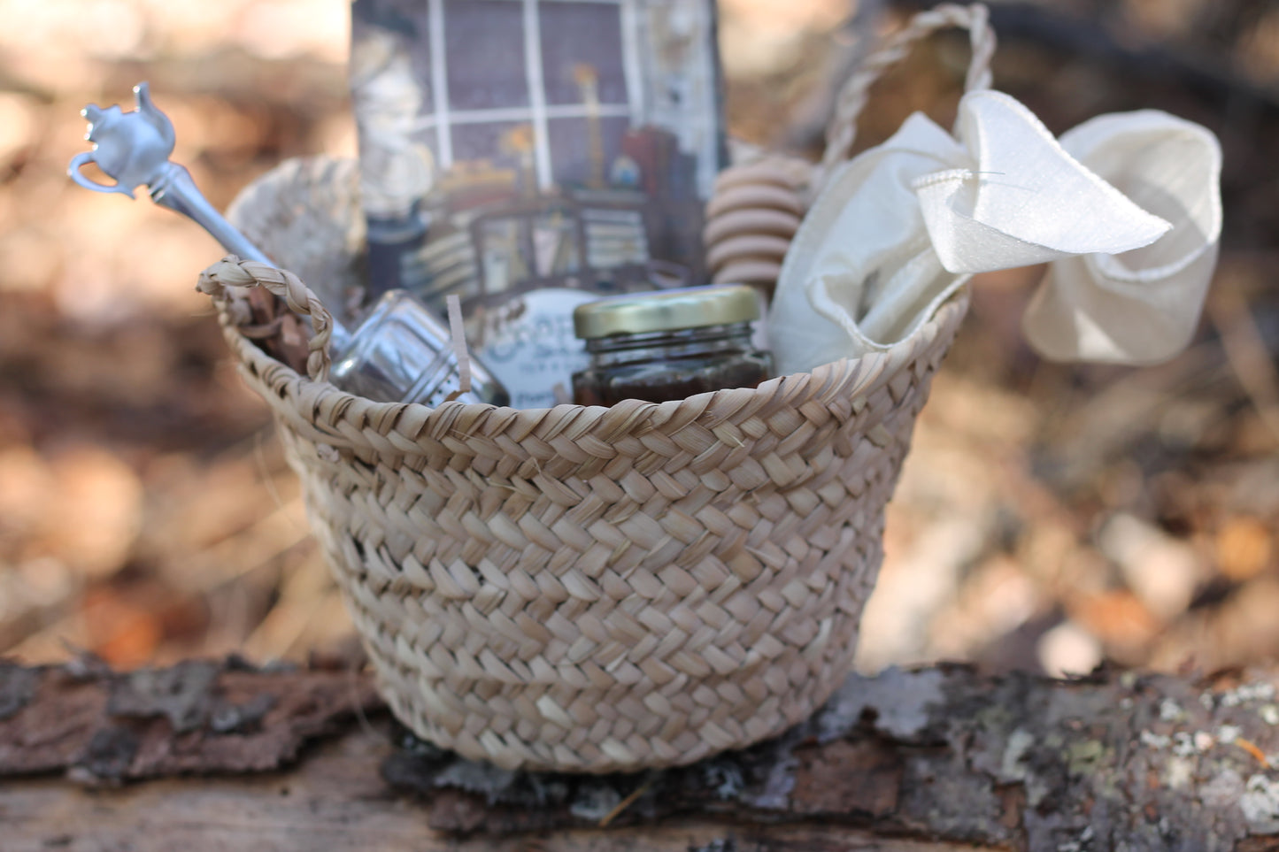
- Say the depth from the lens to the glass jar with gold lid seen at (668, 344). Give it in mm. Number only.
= 329
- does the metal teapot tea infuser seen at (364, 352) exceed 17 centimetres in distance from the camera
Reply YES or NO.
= YES.
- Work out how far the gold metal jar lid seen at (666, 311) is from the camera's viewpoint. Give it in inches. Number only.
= 12.6
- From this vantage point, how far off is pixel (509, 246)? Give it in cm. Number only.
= 41.1
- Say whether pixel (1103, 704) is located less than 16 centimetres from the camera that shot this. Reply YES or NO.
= NO.
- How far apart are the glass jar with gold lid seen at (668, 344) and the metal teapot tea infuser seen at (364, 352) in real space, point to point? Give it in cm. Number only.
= 7.8
